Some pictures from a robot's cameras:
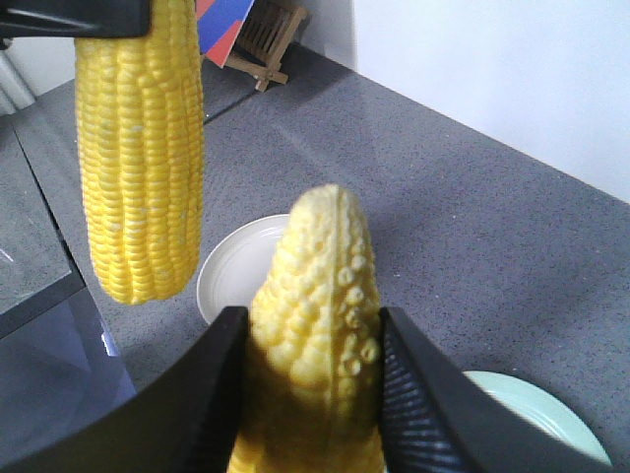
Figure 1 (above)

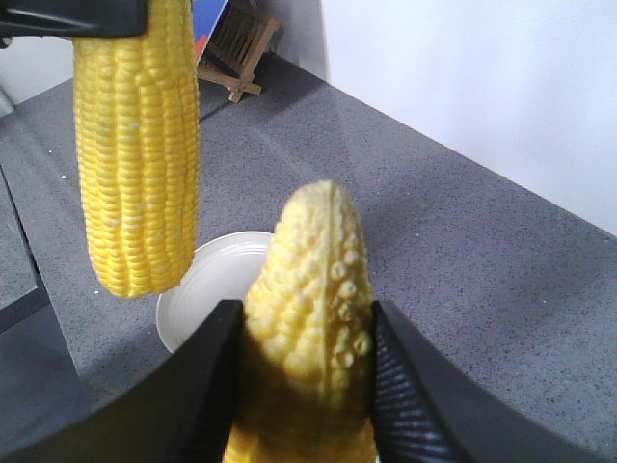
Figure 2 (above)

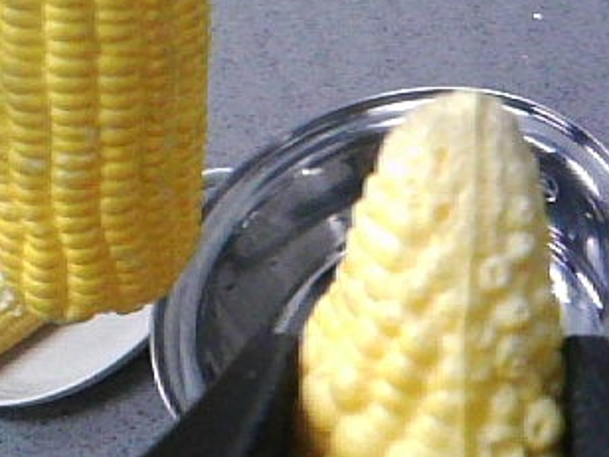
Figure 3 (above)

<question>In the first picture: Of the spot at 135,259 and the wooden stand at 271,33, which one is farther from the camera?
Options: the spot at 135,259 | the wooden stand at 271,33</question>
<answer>the wooden stand at 271,33</answer>
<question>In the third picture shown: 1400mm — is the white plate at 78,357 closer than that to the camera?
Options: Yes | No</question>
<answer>Yes</answer>
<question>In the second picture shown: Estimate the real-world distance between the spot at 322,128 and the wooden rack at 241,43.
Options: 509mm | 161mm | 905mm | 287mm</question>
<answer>287mm</answer>
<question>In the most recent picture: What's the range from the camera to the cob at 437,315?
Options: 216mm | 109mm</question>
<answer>109mm</answer>
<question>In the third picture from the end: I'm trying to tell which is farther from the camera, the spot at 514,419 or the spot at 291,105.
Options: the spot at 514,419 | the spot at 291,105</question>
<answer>the spot at 291,105</answer>
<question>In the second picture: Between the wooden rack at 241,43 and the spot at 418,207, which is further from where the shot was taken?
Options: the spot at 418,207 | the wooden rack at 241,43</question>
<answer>the wooden rack at 241,43</answer>
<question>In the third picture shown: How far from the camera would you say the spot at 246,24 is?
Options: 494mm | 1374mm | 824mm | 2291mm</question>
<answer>824mm</answer>
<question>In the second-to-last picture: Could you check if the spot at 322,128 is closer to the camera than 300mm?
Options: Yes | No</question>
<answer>No</answer>
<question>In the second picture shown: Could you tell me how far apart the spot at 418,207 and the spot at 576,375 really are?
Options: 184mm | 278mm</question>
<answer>278mm</answer>
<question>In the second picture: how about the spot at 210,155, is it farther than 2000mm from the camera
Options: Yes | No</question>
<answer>No</answer>
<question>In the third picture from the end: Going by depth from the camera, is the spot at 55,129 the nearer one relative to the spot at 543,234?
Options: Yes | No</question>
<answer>No</answer>
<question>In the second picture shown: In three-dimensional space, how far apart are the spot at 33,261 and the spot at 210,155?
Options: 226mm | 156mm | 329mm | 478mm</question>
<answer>329mm</answer>
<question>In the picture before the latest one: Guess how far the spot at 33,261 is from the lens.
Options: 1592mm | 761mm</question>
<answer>761mm</answer>
